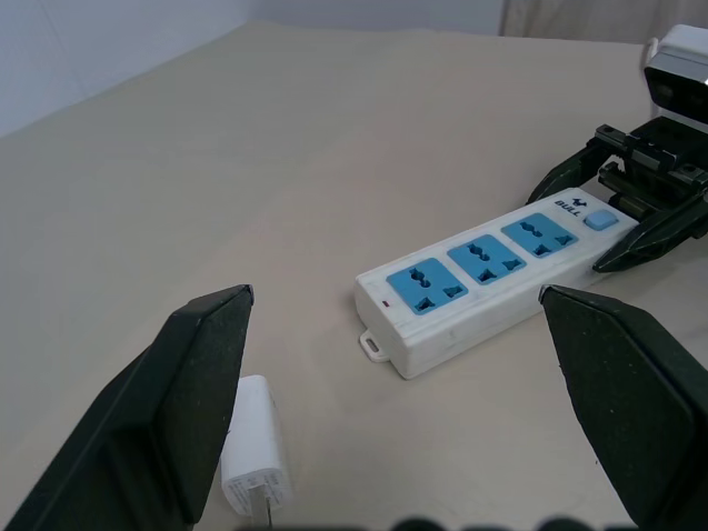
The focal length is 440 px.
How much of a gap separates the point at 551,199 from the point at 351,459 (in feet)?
0.693

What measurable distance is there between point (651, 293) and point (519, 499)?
165 mm

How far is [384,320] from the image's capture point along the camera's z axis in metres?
0.236

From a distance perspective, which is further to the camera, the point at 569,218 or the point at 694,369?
the point at 569,218

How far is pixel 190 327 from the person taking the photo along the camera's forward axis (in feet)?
0.238

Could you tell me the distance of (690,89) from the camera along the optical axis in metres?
0.239

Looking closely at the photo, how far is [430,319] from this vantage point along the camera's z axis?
0.228 meters

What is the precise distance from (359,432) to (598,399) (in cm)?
16.1

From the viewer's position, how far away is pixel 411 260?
0.262 m

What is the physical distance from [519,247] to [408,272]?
0.071m

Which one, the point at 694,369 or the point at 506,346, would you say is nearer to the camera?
the point at 694,369

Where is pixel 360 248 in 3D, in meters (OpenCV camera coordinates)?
(0.005, -0.013, 0.329)

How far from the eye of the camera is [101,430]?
0.188 ft

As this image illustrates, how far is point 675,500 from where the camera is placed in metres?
0.062

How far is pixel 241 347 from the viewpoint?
0.096m

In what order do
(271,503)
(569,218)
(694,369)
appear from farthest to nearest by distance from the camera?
(569,218) → (271,503) → (694,369)

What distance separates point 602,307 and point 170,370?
2.96 inches

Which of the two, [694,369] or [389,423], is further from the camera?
[389,423]

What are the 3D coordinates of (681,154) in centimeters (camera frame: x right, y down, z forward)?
(19.2, -6.5, 25.5)

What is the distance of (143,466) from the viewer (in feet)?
0.199

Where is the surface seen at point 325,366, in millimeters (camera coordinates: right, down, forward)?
(-17, 58, 254)

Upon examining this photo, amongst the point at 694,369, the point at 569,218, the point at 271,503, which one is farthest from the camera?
the point at 569,218

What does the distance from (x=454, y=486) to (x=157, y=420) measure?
177mm
